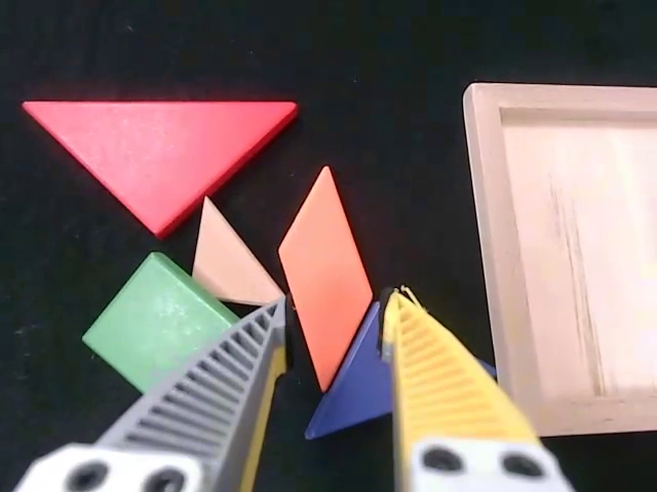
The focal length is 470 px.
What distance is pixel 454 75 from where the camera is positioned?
17.8 centimetres

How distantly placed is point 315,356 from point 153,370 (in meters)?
0.049

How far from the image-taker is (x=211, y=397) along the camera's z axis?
90 millimetres

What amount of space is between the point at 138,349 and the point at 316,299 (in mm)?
56

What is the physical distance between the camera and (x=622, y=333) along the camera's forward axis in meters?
0.159

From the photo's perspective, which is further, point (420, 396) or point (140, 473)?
point (420, 396)

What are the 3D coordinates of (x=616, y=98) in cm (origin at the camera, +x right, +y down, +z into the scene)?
(11.3, -5.4, 17.7)

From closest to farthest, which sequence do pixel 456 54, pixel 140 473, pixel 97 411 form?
pixel 140 473 < pixel 97 411 < pixel 456 54

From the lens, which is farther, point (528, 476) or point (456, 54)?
point (456, 54)

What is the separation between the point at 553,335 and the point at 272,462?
10.0 cm

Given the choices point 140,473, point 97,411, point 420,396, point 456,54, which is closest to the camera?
point 140,473

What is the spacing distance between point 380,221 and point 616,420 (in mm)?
99

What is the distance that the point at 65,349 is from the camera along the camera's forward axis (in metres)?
0.148

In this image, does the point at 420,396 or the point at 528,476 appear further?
the point at 420,396

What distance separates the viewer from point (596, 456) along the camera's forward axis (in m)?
0.151

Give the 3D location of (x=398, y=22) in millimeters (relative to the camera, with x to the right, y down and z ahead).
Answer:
(32, -85, 182)

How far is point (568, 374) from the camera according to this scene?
0.153m

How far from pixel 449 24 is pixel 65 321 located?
17.5 cm

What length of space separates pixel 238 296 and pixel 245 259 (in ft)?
0.039

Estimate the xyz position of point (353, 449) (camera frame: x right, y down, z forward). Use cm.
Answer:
(1.1, 6.6, 14.7)

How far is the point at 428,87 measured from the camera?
17.6 centimetres

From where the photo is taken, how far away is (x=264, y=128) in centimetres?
16.3

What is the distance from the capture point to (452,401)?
0.297 feet
